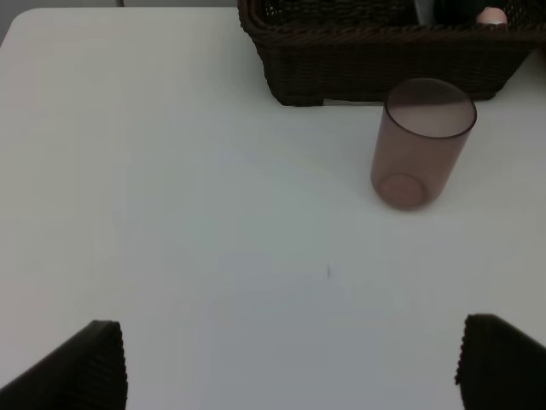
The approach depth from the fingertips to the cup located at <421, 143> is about 26 centimetres.
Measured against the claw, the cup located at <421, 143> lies right.
